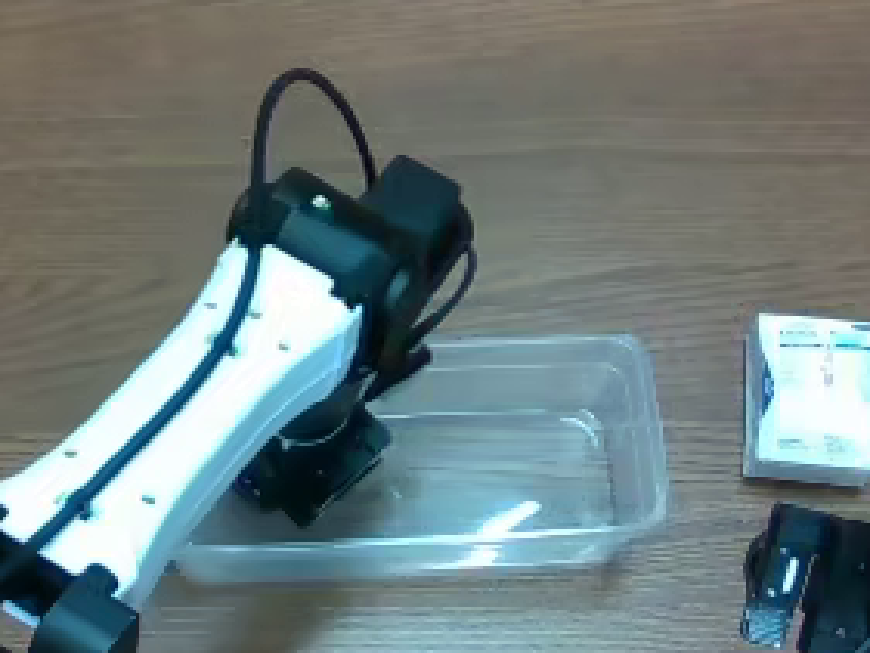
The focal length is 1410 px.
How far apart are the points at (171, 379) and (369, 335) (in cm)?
11.3
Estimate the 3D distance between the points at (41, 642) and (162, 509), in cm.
6.7
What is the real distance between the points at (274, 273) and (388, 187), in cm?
13.3
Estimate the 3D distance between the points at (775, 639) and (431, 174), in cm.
27.4
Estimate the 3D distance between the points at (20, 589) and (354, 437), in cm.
30.0
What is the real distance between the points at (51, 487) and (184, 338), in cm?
8.7
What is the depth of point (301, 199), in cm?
59.8
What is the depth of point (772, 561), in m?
0.653
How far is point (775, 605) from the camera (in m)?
0.655
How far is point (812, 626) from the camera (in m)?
0.635
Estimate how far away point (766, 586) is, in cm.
65.4
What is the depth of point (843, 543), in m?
0.633
